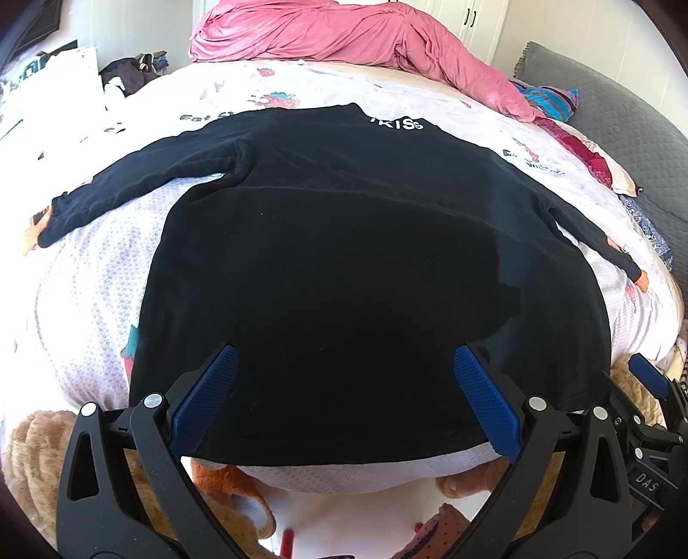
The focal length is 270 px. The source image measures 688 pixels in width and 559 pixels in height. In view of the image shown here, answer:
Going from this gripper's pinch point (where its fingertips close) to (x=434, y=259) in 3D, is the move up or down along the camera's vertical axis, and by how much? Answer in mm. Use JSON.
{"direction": "up", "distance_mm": 45}

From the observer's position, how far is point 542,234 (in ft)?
0.810

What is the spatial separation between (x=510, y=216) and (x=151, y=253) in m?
0.351

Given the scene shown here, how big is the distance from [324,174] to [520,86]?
1.842 m

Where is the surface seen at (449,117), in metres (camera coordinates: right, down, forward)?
(0.231, -0.342, 0.474)

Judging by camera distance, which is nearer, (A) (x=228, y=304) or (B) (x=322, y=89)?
(A) (x=228, y=304)

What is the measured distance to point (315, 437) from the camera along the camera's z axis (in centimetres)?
12.3

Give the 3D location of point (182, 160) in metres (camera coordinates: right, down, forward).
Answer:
(-0.165, -0.116, 0.216)

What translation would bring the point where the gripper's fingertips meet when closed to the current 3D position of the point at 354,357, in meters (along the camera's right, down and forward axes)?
(0.006, 0.012, 0.012)

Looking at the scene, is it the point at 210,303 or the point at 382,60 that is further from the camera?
the point at 382,60

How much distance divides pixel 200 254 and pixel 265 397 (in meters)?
0.094

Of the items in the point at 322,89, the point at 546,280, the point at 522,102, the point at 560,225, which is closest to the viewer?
the point at 546,280

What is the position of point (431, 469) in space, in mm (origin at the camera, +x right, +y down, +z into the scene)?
(60, 135, 138)

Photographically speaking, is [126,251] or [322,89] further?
[322,89]

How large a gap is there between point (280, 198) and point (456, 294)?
14.3cm

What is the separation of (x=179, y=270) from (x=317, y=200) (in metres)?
0.109

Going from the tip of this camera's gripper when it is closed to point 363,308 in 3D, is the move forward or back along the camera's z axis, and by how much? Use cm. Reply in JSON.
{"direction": "forward", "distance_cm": 2.5}

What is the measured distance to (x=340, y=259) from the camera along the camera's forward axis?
0.551 feet

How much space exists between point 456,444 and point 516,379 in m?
0.063

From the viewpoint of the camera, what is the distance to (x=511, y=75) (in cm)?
168.5

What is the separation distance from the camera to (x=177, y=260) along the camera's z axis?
0.142 m

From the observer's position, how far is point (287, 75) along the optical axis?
50.9 centimetres

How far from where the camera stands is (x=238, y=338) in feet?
0.434

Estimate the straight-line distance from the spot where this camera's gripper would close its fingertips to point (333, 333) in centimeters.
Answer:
1.6

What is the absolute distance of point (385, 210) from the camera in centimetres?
19.7

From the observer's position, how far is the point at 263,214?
17.4 centimetres

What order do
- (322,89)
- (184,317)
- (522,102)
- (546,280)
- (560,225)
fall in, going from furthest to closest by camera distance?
(522,102)
(322,89)
(560,225)
(546,280)
(184,317)
